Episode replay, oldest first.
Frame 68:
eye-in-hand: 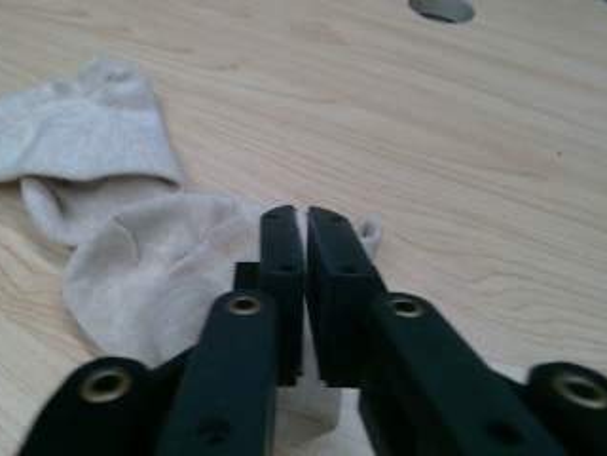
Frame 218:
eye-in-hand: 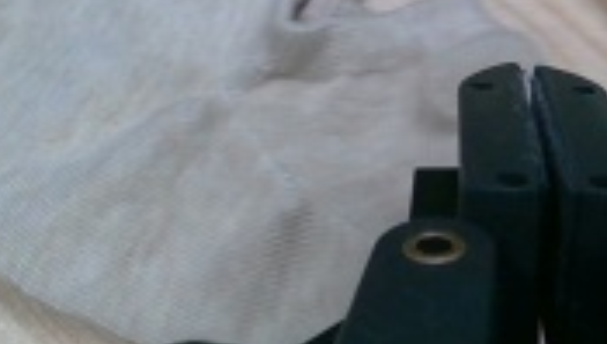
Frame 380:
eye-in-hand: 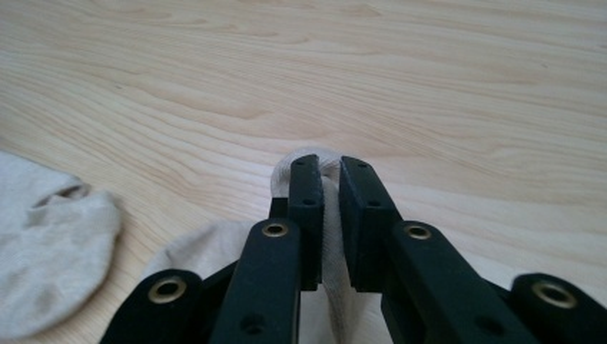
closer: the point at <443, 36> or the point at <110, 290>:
the point at <110, 290>
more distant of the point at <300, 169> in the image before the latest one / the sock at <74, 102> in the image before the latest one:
the sock at <74, 102> in the image before the latest one
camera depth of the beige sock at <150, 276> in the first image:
153 mm
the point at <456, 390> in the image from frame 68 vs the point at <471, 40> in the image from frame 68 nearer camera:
the point at <456, 390> in the image from frame 68
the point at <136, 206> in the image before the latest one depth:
134 mm
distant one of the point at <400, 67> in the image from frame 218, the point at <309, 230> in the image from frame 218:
the point at <400, 67> in the image from frame 218
